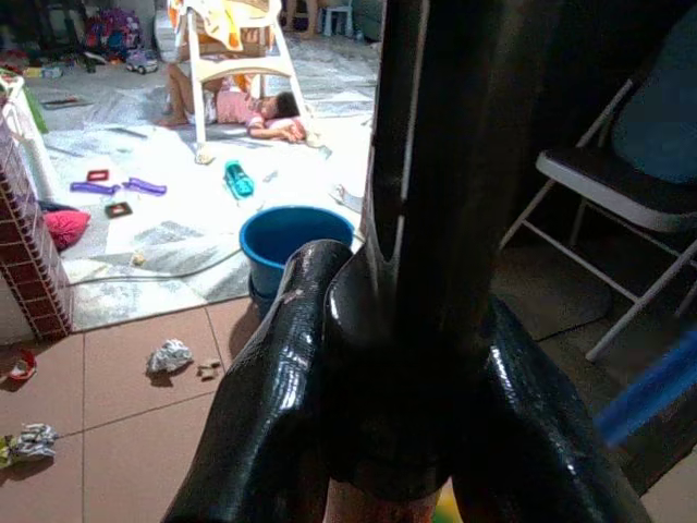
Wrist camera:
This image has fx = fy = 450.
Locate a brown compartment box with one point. Not in frame
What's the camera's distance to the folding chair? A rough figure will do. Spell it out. Nine hundred twenty-nine millimetres
